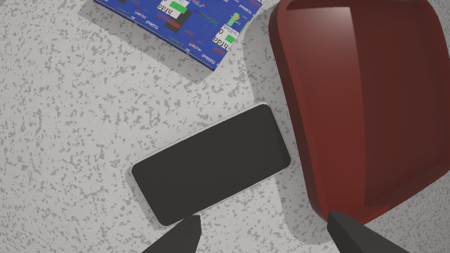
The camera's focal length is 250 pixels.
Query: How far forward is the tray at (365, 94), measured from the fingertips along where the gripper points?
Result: 0.140 m
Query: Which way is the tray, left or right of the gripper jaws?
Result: right
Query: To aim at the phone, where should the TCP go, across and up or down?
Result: 0.044 m to the left, 0.015 m up
